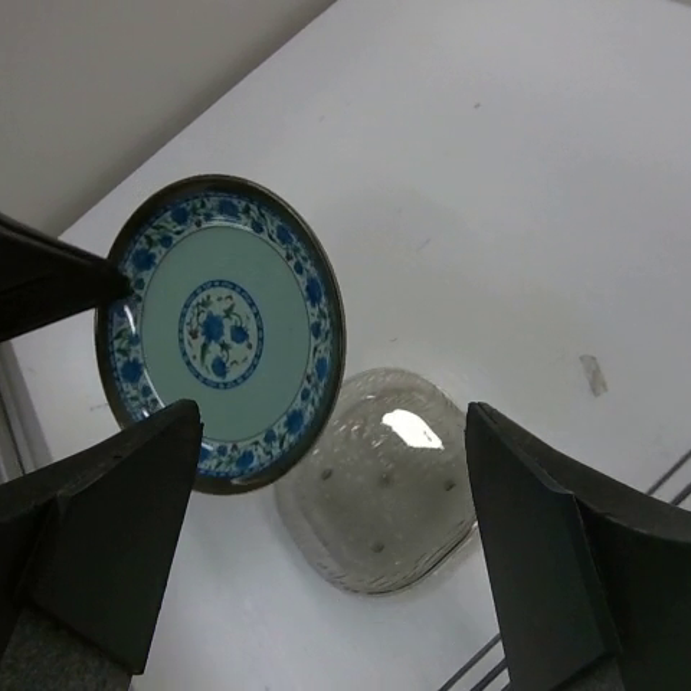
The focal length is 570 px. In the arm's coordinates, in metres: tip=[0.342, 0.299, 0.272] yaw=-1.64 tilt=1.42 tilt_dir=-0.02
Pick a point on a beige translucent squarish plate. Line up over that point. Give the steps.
Beige translucent squarish plate: at (376, 507)
Going straight down, the gripper lands at: (481, 564)
Offset right in the picture ≈ -0.066 m
Offset up in the picture ≈ 0.041 m
Picture right, in the arm's axes = (cos(yaw), sin(yaw)) = (cos(-1.64), sin(-1.64)) = (-0.069, -0.998)
Picture up, in the arm's axes = (-sin(yaw), cos(yaw)) = (0.998, -0.069)
Move = offset right × picture right + offset up × picture up = -0.066 × (-0.069, -0.998) + 0.041 × (0.998, -0.069) = (0.045, 0.063) m
New position = tip + move = (0.342, 0.299) + (0.045, 0.063) = (0.387, 0.362) m
Length of the move = √(0.045² + 0.063²) = 0.077 m
Lined up before moving (within 0.02 m)? 0.077 ≥ 0.02, so no
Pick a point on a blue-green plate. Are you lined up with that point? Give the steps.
Blue-green plate: at (229, 324)
Going straight down, the gripper lands at: (481, 564)
Offset right in the picture ≈ -0.084 m
Offset up in the picture ≈ 0.089 m
Picture right, in the arm's axes = (cos(yaw), sin(yaw)) = (cos(-1.64), sin(-1.64)) = (-0.069, -0.998)
Picture up, in the arm's axes = (-sin(yaw), cos(yaw)) = (0.998, -0.069)
Move = offset right × picture right + offset up × picture up = -0.084 × (-0.069, -0.998) + 0.089 × (0.998, -0.069) = (0.095, 0.078) m
New position = tip + move = (0.342, 0.299) + (0.095, 0.078) = (0.437, 0.377) m
Length of the move = √(0.095² + 0.078²) = 0.123 m
Lined up (within 0.02 m)? 0.123 ≥ 0.02, so no
